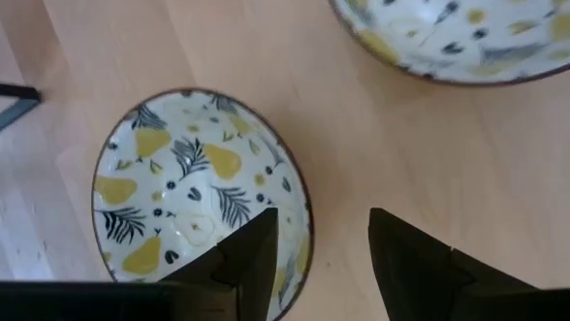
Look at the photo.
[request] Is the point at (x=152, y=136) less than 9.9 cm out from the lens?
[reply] Nope.
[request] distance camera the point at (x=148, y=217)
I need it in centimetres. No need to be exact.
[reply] Roughly 19 cm.
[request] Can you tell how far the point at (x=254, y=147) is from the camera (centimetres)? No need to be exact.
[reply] Roughly 18 cm.
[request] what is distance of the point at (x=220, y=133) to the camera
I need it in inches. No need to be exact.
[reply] Roughly 7 in.
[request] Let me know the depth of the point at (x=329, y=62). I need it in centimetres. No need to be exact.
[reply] Roughly 18 cm.
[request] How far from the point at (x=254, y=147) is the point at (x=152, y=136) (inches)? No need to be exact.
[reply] Roughly 2 in.
